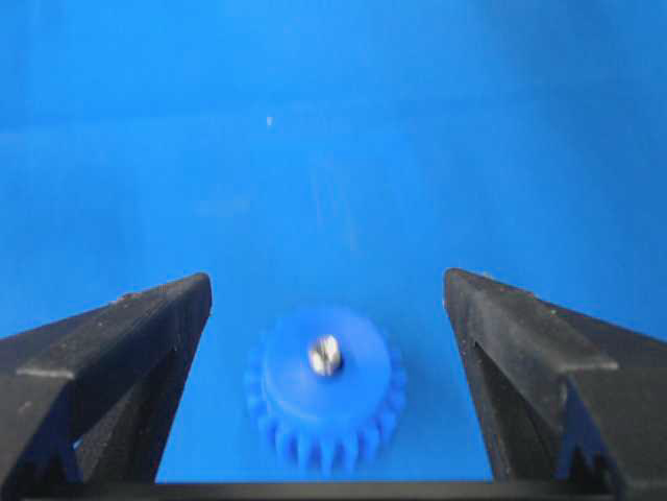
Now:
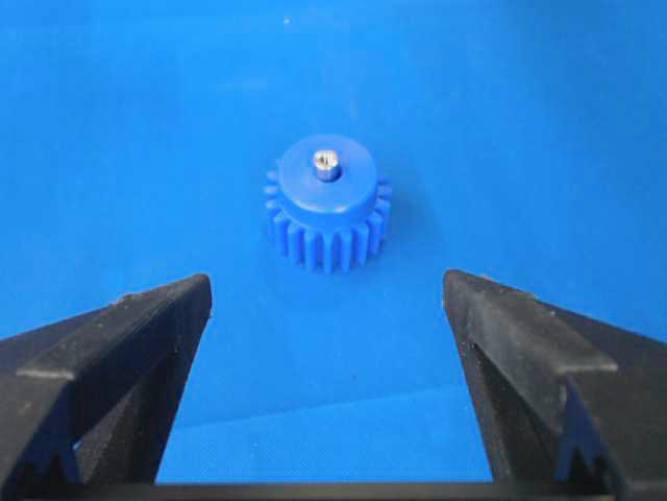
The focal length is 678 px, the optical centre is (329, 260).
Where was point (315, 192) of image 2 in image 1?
[311, 393]
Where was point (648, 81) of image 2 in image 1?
out of view
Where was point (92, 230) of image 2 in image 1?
hidden
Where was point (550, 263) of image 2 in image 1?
hidden
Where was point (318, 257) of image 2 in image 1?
[315, 458]
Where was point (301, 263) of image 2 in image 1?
[294, 462]
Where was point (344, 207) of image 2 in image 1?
[349, 414]
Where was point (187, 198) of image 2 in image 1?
hidden
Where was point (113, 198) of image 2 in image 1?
hidden
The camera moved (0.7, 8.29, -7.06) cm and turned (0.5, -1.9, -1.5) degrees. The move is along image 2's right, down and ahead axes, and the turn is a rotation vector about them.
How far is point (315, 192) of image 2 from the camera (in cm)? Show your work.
Match in image 1: (311, 393)
Lens distortion: small
Corrected for the turn = (311, 393) rotated by (-0.5, 1.9, 1.5) degrees = (330, 399)
Parallax in y = 399 − 192 = 207 px
Pixels from centre = 399 − 260 = 139 px
Depth = (focal length × move down − pixels from centre × move ahead) ÷ parallax = (678 × 8.29 − 139 × (-7.06)) ÷ 207 = (5620.62 − (-981.34)) ÷ 207 = 6601.96 ÷ 207 = 31.9 cm
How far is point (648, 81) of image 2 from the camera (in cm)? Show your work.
Match in image 1: out of view, so can't triangulate
Depth ≈ 41.9 cm
